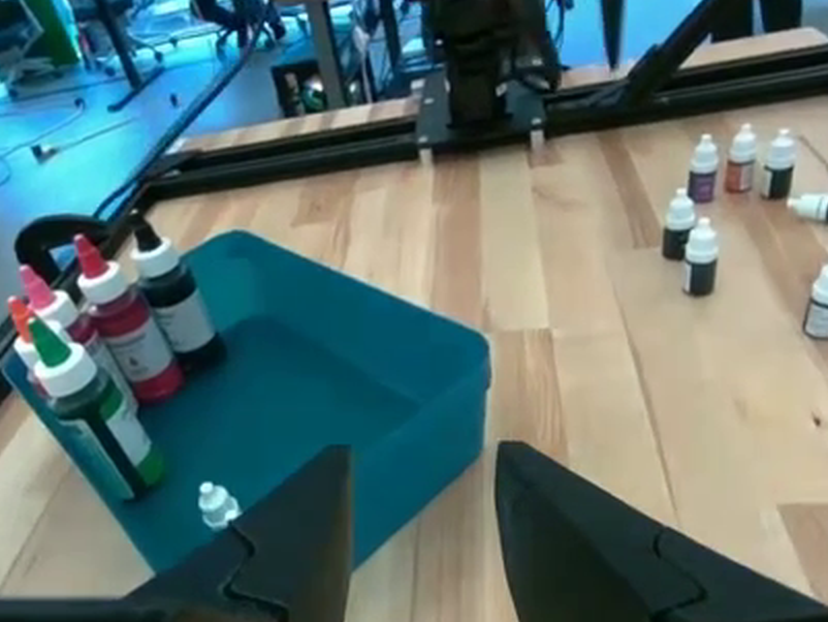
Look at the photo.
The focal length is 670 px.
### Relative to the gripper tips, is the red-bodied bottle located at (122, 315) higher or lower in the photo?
higher

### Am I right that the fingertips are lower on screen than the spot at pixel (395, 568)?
no

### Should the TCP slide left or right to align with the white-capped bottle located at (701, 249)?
right

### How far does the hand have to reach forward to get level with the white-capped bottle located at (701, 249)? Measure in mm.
about 305 millimeters

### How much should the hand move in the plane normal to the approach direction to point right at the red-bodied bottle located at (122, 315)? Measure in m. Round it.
left 0.16 meters, down 0.06 meters

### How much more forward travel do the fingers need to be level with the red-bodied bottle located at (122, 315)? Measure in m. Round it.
about 0.30 meters

